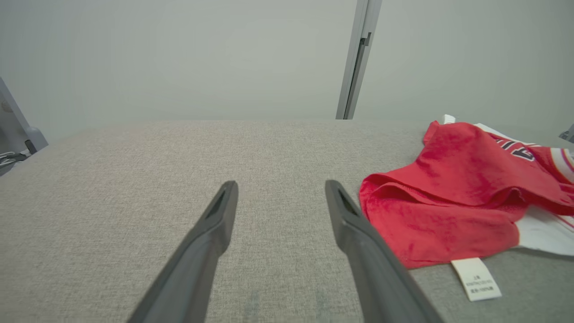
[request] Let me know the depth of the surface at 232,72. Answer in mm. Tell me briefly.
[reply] The z-distance from the camera to the surface at 232,72 is 623 millimeters.
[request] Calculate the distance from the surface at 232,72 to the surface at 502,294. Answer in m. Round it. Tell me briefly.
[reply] Taking depth into account, the surface at 232,72 and the surface at 502,294 are 0.68 meters apart.
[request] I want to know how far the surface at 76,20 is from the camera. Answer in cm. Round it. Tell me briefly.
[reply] Looking through the camera, the surface at 76,20 is about 50 centimeters away.
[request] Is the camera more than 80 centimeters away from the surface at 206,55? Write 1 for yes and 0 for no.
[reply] 0
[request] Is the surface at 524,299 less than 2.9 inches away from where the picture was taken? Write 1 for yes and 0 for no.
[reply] 0
